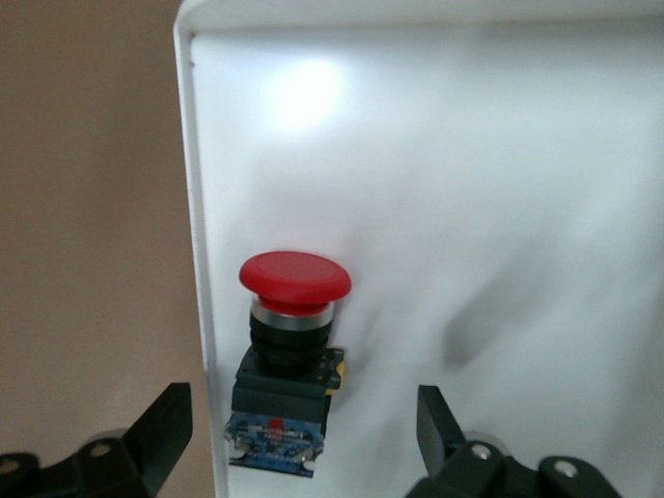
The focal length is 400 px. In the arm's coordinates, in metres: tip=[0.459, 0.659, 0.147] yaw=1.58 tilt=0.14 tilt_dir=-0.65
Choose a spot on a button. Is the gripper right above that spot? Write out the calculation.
Button: pixel (285, 352)
Where the gripper would land: (312, 379)
Error right in the picture: about -0.012 m
Error up in the picture: about 0.011 m
Picture right, in the arm's axes = (cos(yaw), sin(yaw)) = (cos(1.58), sin(1.58)) = (-0.009, 1.000)
Picture up, in the arm's axes = (-sin(yaw), cos(yaw)) = (-1.000, -0.009)
Move = error right * picture right + error up * picture up = -0.012 * (-0.009, 1.000) + 0.011 * (-1.000, -0.009) = (-0.011, -0.012) m
Target = tip + move = (0.459, 0.659) + (-0.011, -0.012) = (0.448, 0.647) m
Length of the move = sqrt((-0.011)^2 + (-0.012)^2) = 0.016 m
Lined up (within 0.02 m)? 0.016 < 0.02, so yes
